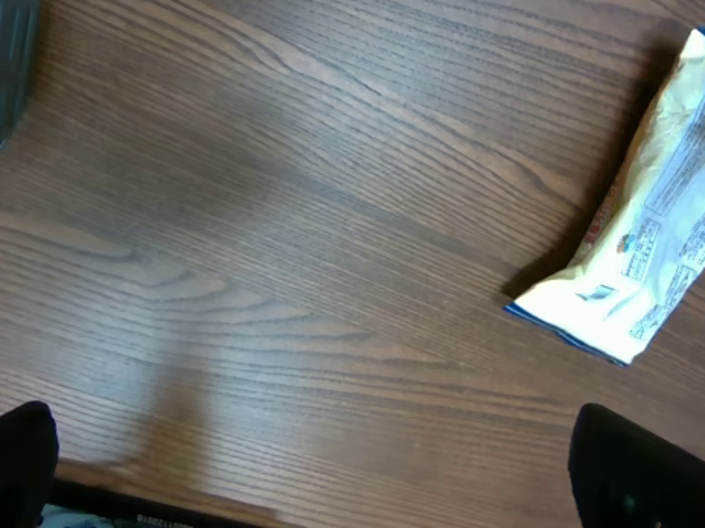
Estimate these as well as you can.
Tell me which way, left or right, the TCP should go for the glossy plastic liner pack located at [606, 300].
Right
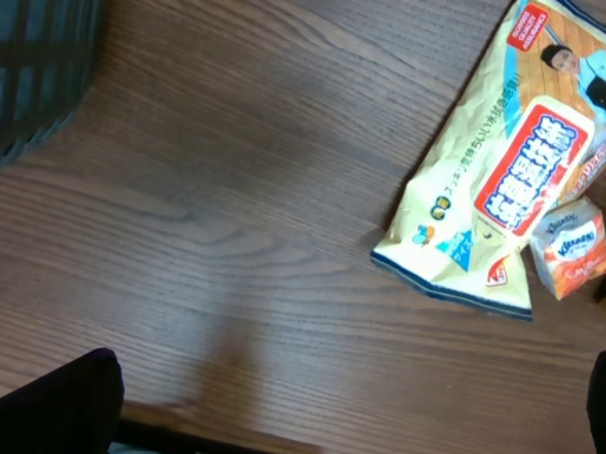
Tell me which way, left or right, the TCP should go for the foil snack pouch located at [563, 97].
Right
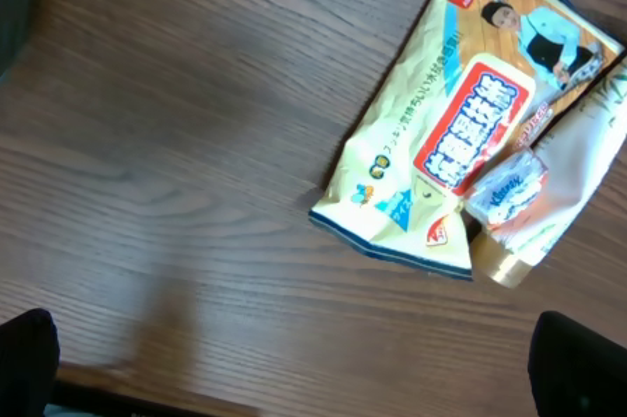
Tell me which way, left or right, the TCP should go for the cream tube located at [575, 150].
Right
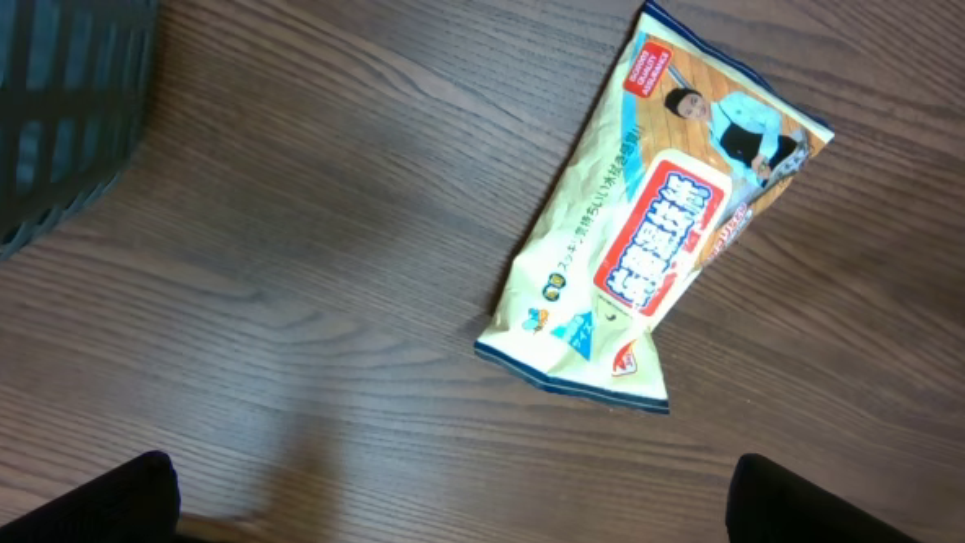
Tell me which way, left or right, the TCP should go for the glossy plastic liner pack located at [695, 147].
Right
